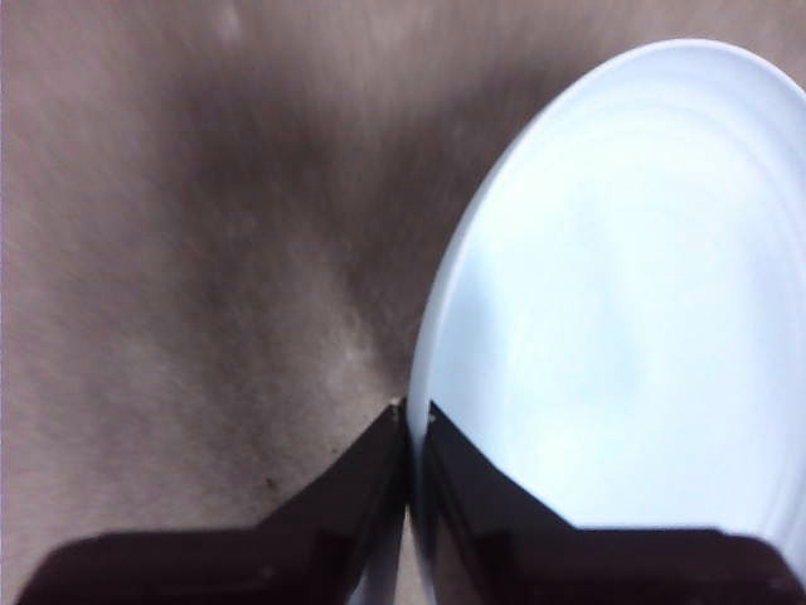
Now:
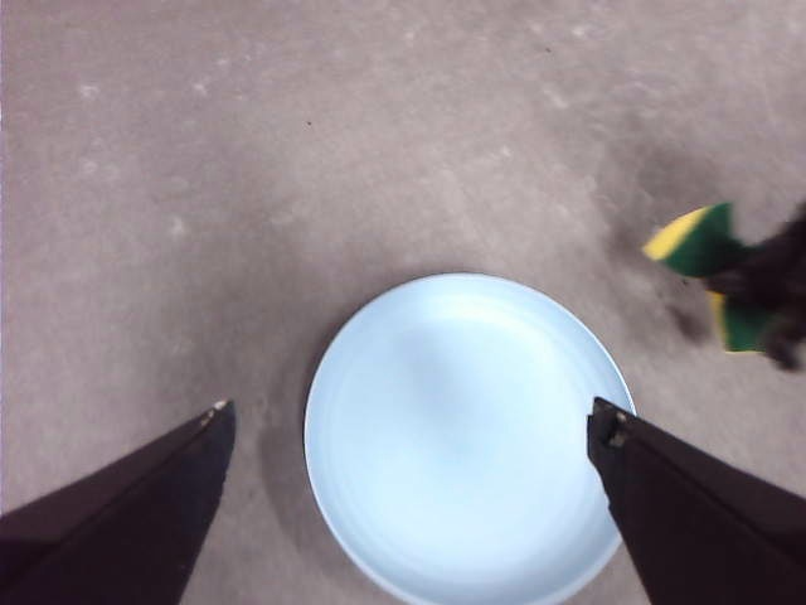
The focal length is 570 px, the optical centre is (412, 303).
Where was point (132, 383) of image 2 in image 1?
[164, 258]
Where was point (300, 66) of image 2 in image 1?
out of view
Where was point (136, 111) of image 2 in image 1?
out of view
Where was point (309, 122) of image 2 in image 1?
out of view
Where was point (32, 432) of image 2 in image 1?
[18, 315]
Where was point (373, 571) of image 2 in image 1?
hidden
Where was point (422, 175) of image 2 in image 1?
out of view
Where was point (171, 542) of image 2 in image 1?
on the gripper
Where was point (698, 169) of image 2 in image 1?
out of view
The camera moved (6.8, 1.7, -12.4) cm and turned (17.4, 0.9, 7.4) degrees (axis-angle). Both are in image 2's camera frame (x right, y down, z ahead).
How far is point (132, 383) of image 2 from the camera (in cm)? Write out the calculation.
Same point in image 1: (164, 258)
Lens distortion: small
Without the rotation = (164, 258) rotated by (-17.4, -0.9, -7.4) degrees = (153, 468)
Parallax in y = 468 - 383 = 85 px
Pixels from centre = 468 - 303 = 165 px
Depth = (focal length * move down - pixels from centre * move ahead) / parallax = (570 * 1.7 - 165 * (-12.4)) / 85 = (969 - (-2046)) / 85 = 3015 / 85 = 35.5 cm
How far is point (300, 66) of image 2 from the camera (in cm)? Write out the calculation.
Same point in image 1: out of view, so can't triangulate
Depth ~ 47.4 cm
